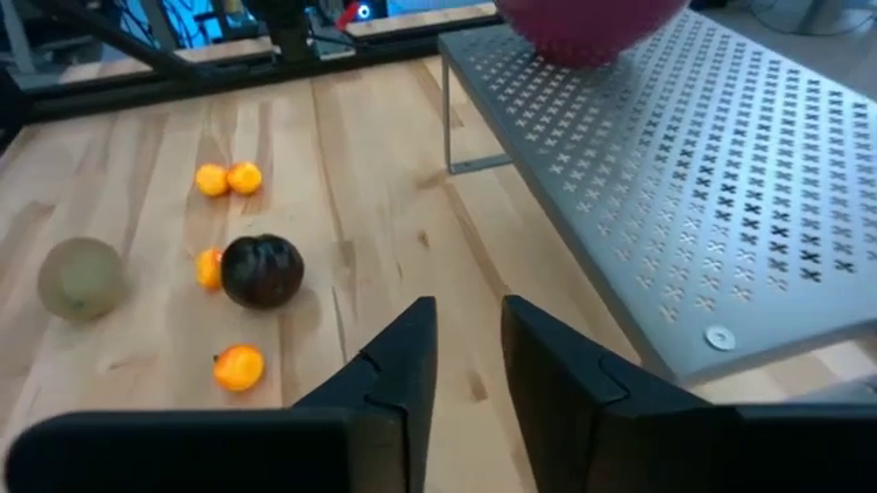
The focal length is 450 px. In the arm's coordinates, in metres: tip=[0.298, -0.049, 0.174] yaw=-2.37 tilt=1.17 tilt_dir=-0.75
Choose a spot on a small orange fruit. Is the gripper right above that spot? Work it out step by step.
Small orange fruit: pixel (239, 364)
Spot straight below the gripper: below the image
Offset right in the image ≈ -0.155 m
Offset up in the image ≈ 0.090 m
Image right, in the arm's axes = (cos(yaw), sin(yaw)) = (cos(-2.37), sin(-2.37)) = (-0.717, -0.697)
Image up, in the arm's axes = (-sin(yaw), cos(yaw)) = (0.697, -0.717)
Move = offset right * image right + offset up * image up = -0.155 * (-0.717, -0.697) + 0.090 * (0.697, -0.717) = (0.174, 0.044) m
Goal = tip + move = (0.298, -0.049) + (0.174, 0.044) = (0.472, -0.005) m
Length of the move = sqrt(0.174^2 + 0.044^2) = 0.179 m
Lined up (within 0.02 m)? 0.179 >= 0.02, so no
